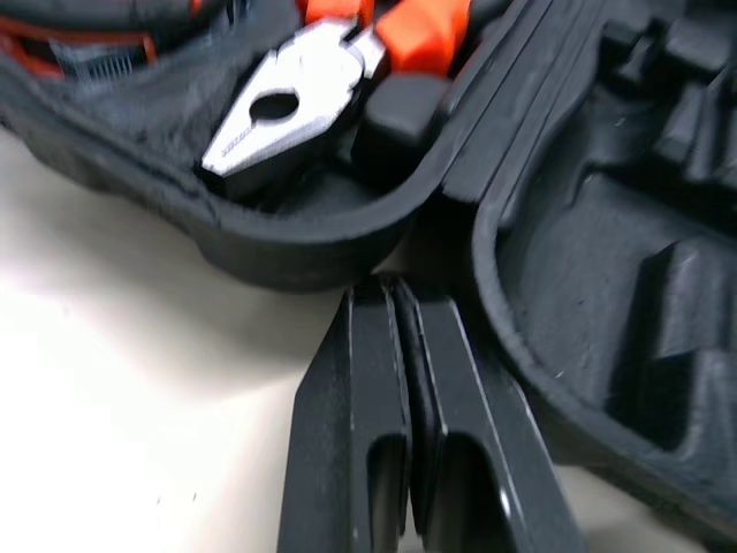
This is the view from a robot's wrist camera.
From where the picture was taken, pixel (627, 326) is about 4 in away.
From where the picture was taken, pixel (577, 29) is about 5 in away.
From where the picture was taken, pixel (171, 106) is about 3 in away.
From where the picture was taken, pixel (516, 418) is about 2 in away.
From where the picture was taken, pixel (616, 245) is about 4 in away.
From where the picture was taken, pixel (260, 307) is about 4 in away.
